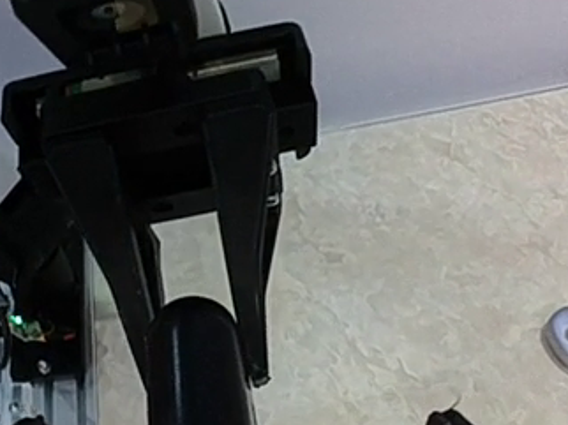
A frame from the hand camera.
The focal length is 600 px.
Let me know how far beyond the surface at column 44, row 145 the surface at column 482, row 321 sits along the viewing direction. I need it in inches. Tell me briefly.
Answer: Around 14.3 in deeper.
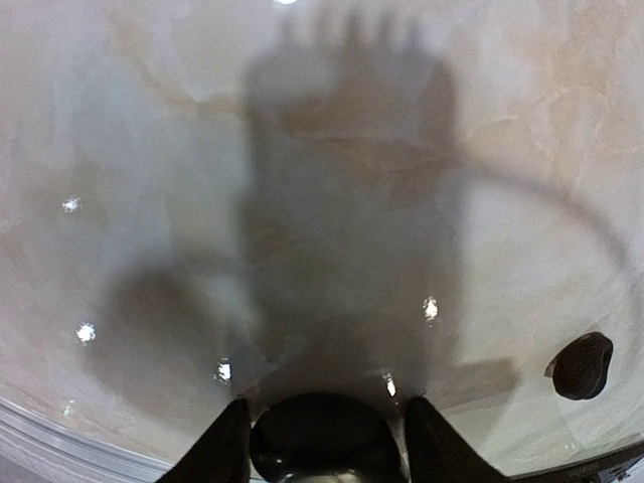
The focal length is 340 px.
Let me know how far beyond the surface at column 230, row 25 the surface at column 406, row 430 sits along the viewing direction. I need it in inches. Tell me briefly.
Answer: Around 1.6 in deeper.
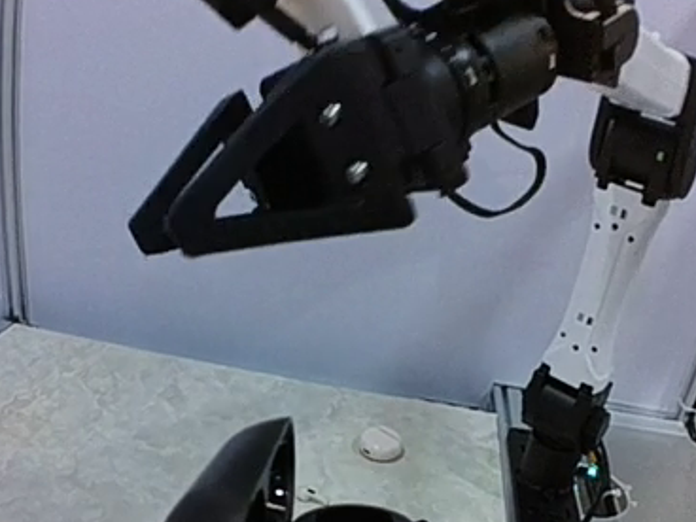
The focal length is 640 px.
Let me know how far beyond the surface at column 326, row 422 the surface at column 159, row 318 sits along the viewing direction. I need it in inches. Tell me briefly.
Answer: Around 6.2 in deeper.
